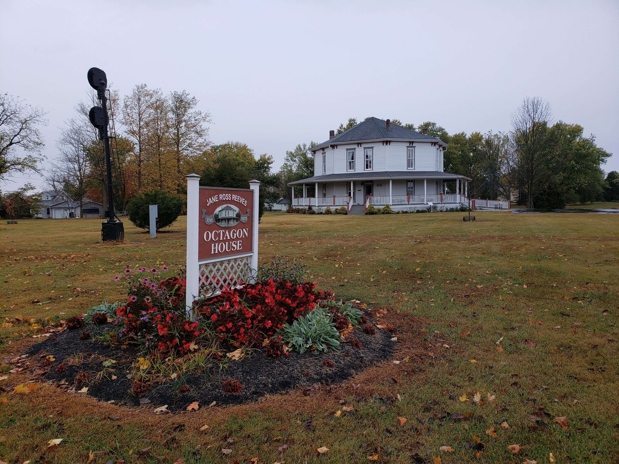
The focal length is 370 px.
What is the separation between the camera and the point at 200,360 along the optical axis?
12.6 ft

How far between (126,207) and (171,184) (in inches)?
783

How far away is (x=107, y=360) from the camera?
156 inches

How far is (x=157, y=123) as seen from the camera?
38.7 m

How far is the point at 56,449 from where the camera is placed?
8.93 feet

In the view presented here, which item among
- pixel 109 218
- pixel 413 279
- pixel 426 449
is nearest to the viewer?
pixel 426 449

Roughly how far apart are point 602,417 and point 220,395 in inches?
132

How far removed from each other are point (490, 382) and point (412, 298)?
306 cm

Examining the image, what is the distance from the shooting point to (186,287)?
14.8ft

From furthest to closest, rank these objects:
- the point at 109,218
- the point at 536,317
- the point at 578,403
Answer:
1. the point at 109,218
2. the point at 536,317
3. the point at 578,403

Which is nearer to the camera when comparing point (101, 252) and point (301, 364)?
point (301, 364)

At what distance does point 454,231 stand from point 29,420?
14587mm

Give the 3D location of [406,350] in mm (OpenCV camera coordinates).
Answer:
(1226, 1492, 4637)

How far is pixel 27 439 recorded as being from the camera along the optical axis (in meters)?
2.82

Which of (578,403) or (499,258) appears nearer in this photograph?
(578,403)

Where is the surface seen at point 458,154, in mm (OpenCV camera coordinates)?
(23950, -12409, 59188)

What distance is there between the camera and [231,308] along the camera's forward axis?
14.6 ft

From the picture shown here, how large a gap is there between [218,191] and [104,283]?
4.94 meters

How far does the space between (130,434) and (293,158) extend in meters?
73.5

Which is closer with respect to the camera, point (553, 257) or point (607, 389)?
point (607, 389)

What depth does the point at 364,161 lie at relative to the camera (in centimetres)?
3612

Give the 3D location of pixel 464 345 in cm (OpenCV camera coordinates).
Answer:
(198, 145, 469)

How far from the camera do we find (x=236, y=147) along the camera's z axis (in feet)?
238
